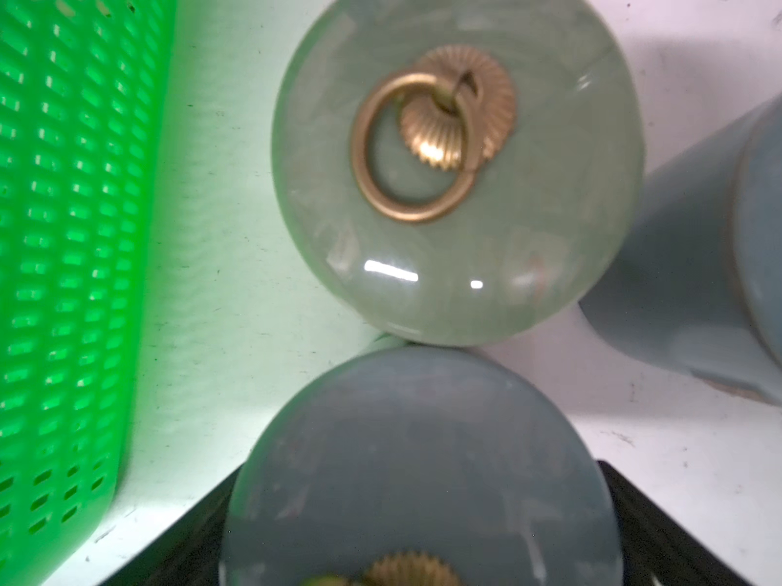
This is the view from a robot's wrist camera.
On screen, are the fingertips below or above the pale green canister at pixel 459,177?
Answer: Below.
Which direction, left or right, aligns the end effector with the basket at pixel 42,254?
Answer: left
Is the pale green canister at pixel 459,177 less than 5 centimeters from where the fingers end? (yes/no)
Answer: No.
